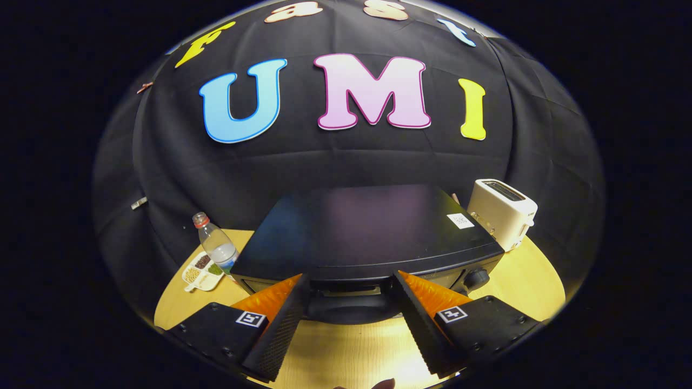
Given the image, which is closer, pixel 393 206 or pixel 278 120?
pixel 393 206

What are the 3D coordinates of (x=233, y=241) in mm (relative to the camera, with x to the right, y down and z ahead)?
(-413, 180, 492)

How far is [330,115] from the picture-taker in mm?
439

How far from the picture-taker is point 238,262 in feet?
0.48

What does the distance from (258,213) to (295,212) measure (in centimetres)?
39.3

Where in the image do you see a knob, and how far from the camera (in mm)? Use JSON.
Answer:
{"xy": [477, 278], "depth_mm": 137}

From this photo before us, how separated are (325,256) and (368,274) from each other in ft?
0.16

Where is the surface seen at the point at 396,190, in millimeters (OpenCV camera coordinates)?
(80, -13, 303)

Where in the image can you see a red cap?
(203,222)

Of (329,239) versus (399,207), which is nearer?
(329,239)

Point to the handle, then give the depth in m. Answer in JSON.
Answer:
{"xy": [348, 292], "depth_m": 0.142}

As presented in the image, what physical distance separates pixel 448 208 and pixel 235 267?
296 millimetres

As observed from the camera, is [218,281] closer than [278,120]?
Yes

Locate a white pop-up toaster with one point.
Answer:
(503, 213)

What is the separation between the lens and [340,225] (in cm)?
21.5

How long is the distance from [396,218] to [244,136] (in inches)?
19.68

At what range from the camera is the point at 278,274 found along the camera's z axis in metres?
0.14

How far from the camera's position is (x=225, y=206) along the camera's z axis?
52.3 centimetres

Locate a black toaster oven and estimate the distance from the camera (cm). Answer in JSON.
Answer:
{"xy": [367, 229], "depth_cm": 20.3}

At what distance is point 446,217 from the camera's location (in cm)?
21.5

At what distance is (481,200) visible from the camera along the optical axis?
16.31 inches

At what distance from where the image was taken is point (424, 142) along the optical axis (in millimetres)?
498
